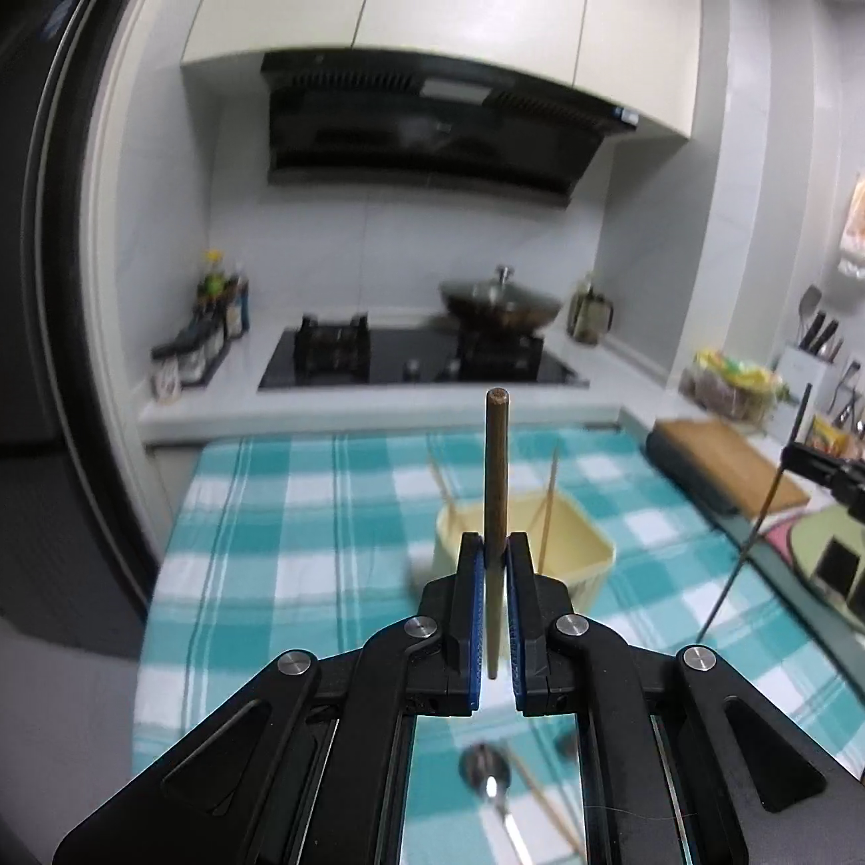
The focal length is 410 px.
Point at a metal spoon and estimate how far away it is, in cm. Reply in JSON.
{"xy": [484, 767], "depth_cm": 27.9}
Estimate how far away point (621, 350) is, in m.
1.249
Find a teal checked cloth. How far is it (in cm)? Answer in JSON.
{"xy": [299, 541], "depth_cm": 50.4}
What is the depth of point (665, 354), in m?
1.069
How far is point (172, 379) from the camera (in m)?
0.619
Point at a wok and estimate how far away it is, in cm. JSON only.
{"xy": [518, 307], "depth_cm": 91.9}
